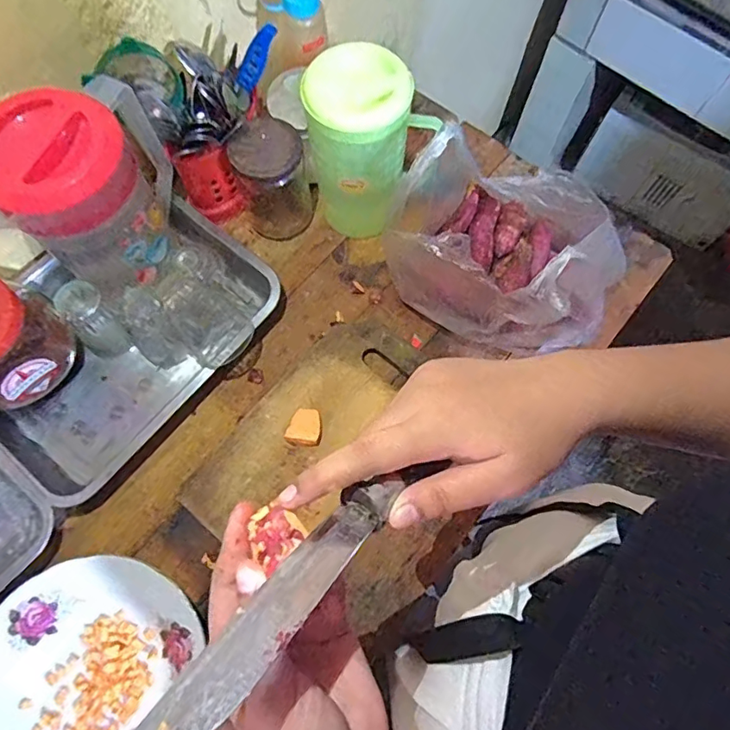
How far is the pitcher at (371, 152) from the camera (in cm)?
58.2
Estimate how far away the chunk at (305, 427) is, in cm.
57.1
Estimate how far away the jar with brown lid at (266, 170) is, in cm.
62.7
